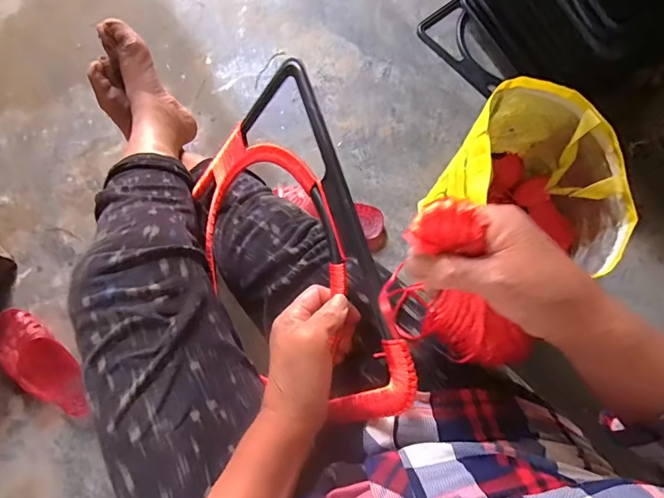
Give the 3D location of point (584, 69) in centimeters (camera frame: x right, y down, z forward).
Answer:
(41.7, -29.8, 76.2)

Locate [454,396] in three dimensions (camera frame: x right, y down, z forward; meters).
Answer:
(0.099, 0.120, 0.369)

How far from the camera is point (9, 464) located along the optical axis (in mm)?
676

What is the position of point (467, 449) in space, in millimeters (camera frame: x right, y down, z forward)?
(98, 146, 330)

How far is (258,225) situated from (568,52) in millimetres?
619

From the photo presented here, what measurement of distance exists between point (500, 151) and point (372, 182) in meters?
0.23

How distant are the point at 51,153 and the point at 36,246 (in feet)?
0.64

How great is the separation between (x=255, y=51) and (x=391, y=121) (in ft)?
1.08

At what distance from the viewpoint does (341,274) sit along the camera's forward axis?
1.268ft

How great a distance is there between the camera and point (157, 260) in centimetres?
42.3

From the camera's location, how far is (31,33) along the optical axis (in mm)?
909

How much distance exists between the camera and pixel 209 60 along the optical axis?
36.24 inches

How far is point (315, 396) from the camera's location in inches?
12.97

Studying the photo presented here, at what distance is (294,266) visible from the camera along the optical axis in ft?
1.52

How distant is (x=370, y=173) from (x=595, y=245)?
386mm

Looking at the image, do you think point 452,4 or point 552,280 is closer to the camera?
point 552,280

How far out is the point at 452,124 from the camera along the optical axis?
2.952ft

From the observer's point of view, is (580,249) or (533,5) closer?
(580,249)

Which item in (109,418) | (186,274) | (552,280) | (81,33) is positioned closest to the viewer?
(552,280)

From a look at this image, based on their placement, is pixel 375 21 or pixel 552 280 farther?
pixel 375 21

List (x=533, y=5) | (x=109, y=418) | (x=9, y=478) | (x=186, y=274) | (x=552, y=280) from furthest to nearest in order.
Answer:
(x=533, y=5) → (x=9, y=478) → (x=186, y=274) → (x=109, y=418) → (x=552, y=280)

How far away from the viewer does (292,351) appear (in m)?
0.33

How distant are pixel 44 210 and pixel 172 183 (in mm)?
426
